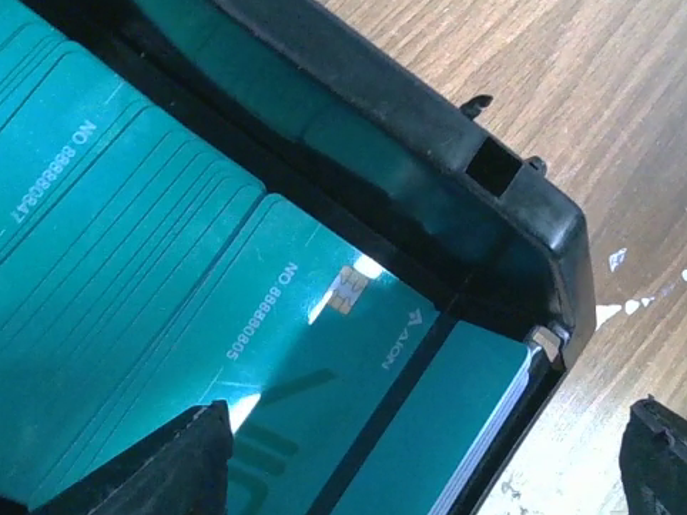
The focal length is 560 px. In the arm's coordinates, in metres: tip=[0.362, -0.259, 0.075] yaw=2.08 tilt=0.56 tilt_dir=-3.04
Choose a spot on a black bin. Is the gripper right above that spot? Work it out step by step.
Black bin: pixel (394, 131)
Going straight down, the gripper lands at: (374, 381)
Offset right in the picture ≈ -0.009 m (as if seen from straight overhead; perspective puts the point's pixel right of the landing spot)
Offset up in the picture ≈ 0.048 m
Picture right, in the arm's axes = (cos(yaw), sin(yaw)) = (cos(2.08), sin(2.08)) = (-0.487, 0.873)
Picture up, in the arm's axes = (-sin(yaw), cos(yaw)) = (-0.873, -0.487)
Move = offset right × picture right + offset up × picture up = -0.009 × (-0.487, 0.873) + 0.048 × (-0.873, -0.487) = (-0.038, -0.031) m
New position = tip + move = (0.362, -0.259) + (-0.038, -0.031) = (0.324, -0.290) m
Distance to move = √((-0.038)² + (-0.031)²) = 0.049 m
Lined up (within 0.02 m)? 0.049 ≥ 0.02, so no
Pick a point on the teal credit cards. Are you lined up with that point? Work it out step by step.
Teal credit cards: pixel (137, 260)
Going straight down, the gripper lands at: (374, 381)
Offset right in the picture ≈ -0.057 m
Offset up in the picture ≈ 0.032 m
Picture right, in the arm's axes = (cos(yaw), sin(yaw)) = (cos(2.08), sin(2.08)) = (-0.487, 0.873)
Picture up, in the arm's axes = (-sin(yaw), cos(yaw)) = (-0.873, -0.487)
Move = offset right × picture right + offset up × picture up = -0.057 × (-0.487, 0.873) + 0.032 × (-0.873, -0.487) = (0.000, -0.065) m
New position = tip + move = (0.362, -0.259) + (0.000, -0.065) = (0.362, -0.324) m
Distance to move = √(0.000² + (-0.065)²) = 0.065 m
Lined up (within 0.02 m)? 0.065 ≥ 0.02, so no
